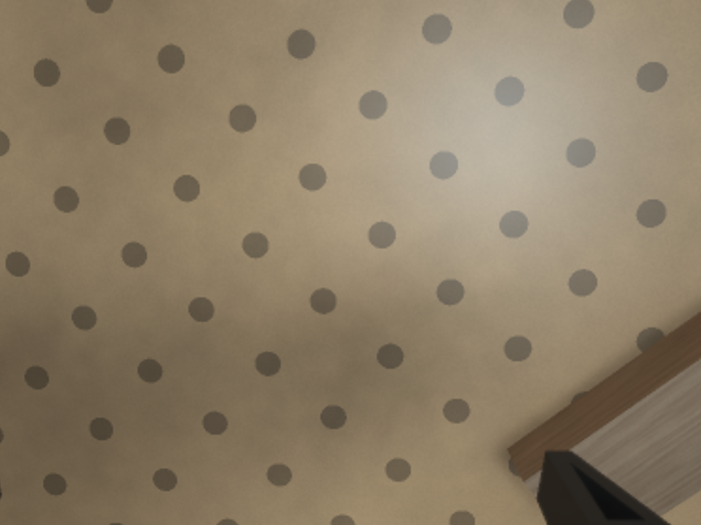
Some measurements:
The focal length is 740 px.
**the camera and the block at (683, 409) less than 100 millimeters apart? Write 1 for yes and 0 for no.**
0

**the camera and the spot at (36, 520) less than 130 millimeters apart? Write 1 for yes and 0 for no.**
0

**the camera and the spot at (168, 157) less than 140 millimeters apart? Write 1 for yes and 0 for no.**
0

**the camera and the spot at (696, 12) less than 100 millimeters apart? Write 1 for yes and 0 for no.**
0

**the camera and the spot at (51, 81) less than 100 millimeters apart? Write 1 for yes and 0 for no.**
0

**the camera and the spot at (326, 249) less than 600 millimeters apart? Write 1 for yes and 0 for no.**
1

